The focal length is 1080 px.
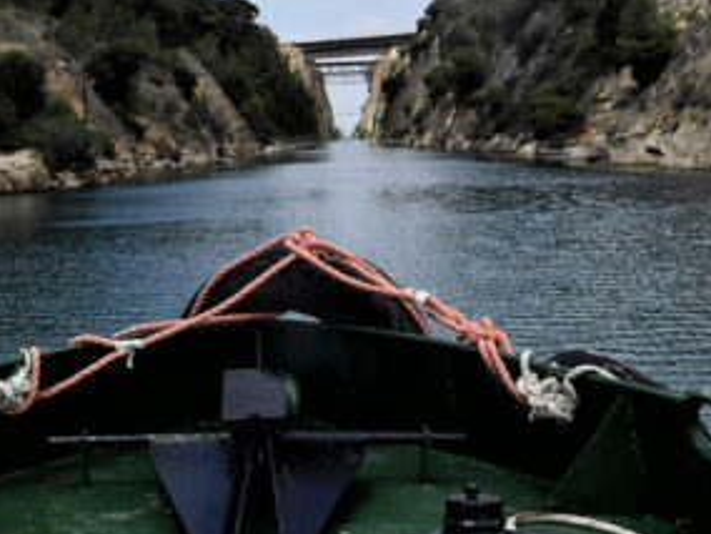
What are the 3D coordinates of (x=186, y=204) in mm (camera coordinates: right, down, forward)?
(-6344, -2339, 40174)

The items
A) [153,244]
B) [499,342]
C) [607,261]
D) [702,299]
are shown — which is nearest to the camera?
[499,342]

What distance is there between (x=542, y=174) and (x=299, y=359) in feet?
149

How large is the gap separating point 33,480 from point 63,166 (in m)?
48.6

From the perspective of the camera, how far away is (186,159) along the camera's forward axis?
75.0 meters

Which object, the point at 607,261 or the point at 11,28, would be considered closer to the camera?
the point at 607,261

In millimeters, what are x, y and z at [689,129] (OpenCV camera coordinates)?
(15918, -6558, 52148)

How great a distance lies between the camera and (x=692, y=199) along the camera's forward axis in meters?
34.3

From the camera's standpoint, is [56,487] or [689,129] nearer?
[56,487]

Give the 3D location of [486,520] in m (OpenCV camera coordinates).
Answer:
(0.25, 0.48, 2.03)

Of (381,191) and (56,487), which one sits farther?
(381,191)

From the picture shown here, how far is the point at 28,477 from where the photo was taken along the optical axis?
555 centimetres

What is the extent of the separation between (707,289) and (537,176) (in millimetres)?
31144

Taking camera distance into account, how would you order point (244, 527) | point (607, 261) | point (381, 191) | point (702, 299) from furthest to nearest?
point (381, 191) > point (607, 261) > point (702, 299) > point (244, 527)

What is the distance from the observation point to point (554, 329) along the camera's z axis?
51.5 feet

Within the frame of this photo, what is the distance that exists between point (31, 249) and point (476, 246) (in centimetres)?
1095

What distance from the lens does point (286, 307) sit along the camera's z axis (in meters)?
6.32

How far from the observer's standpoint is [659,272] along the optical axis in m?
20.4

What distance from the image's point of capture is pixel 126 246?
26.8 metres

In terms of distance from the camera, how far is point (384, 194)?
144ft

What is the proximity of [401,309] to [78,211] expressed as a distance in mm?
32445

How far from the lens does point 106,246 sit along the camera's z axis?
2679cm

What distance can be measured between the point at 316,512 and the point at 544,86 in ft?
223
